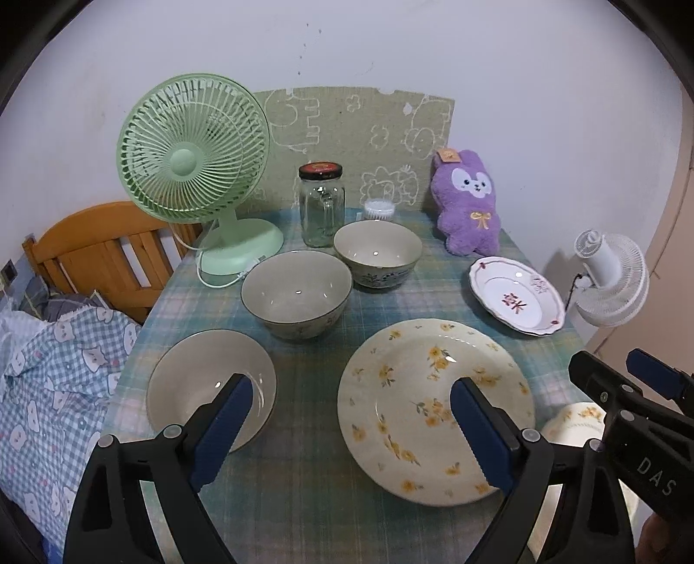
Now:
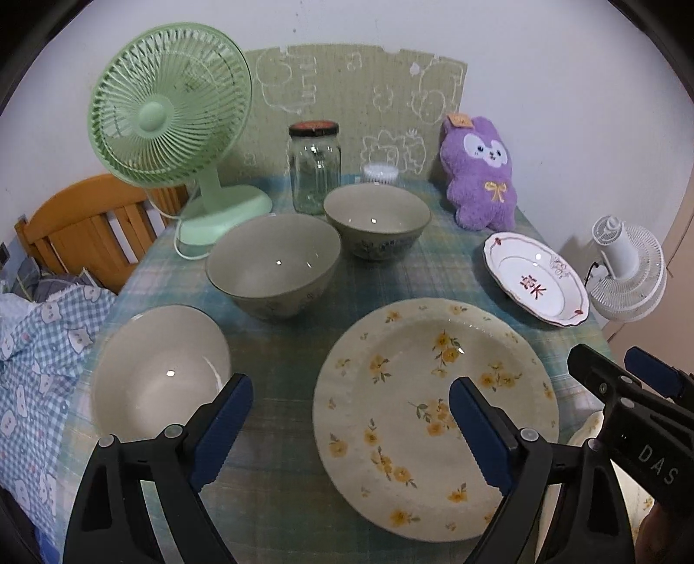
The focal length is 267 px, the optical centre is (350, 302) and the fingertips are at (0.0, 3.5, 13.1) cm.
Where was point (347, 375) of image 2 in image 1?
[362, 381]
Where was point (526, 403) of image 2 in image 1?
[504, 398]
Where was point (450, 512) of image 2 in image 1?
[447, 482]
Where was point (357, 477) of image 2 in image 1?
[374, 456]
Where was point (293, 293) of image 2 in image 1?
[317, 319]
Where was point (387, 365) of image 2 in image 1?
[392, 373]
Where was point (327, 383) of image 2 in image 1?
[347, 387]
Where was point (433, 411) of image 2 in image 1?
[429, 407]
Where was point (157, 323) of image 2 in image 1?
[203, 345]
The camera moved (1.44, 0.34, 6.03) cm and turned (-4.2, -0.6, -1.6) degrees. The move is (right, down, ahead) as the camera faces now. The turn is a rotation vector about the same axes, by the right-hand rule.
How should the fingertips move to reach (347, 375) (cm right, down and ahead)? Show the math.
In image 1: (362, 381)
Lens distortion: small
With the camera's turn undone = (362, 381) rotated by (4.2, 0.6, 1.6) degrees = (363, 360)
Disparity in x = 363 - 347 = 16 px
Pixels from centre = 363 - 350 = 13 px
Depth = (focal length × move right - pixels from centre × move ahead) / disparity = (267 × 1.44 - 13 × 6.03) / 16 = (384.48 - 78.39) / 16 = 306.09 / 16 = 19.1 cm
Right of the camera ≈ -0.2 cm
Down from the camera ≈ 5.4 cm
Offset = (right, down, depth) - fingertips = (-0.2, 5.4, 19.1) - (0.0, 3.5, 13.1) = (-0.2, 1.9, 6.0) cm
Between the fingers? no
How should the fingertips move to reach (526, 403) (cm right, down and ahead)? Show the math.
In image 1: (504, 398)
Lens distortion: too large to triangulate
Estimated depth ≈ 17.9 cm
Right of the camera ≈ 15.0 cm
Down from the camera ≈ 8.6 cm
Offset = (right, down, depth) - fingertips = (15.0, 8.6, 17.9) - (0.0, 3.5, 13.1) = (15.0, 5.1, 4.8) cm
Between the fingers? no
